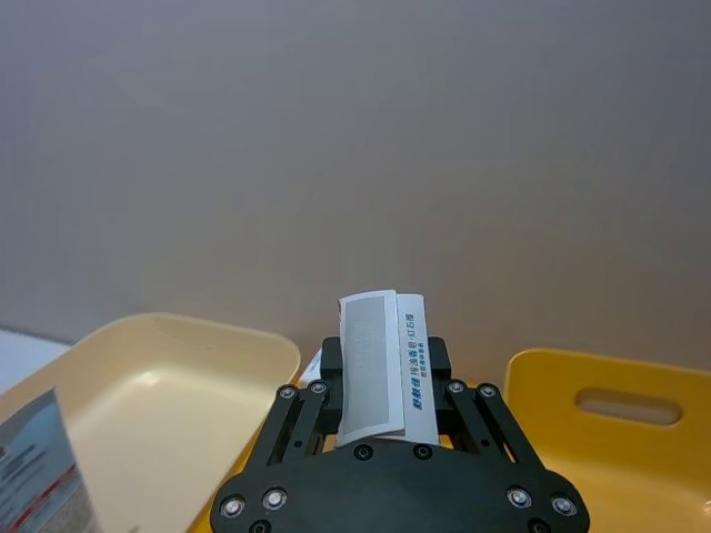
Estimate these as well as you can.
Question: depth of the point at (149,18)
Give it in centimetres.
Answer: about 36 cm

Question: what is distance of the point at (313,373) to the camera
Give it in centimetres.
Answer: about 37 cm

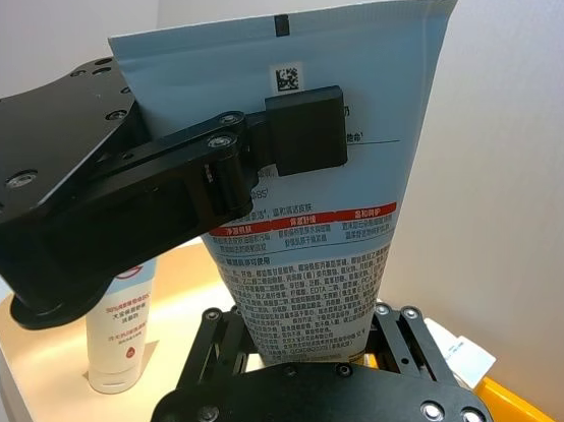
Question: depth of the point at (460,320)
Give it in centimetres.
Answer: about 41 cm

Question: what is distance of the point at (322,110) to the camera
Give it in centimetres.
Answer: about 9 cm

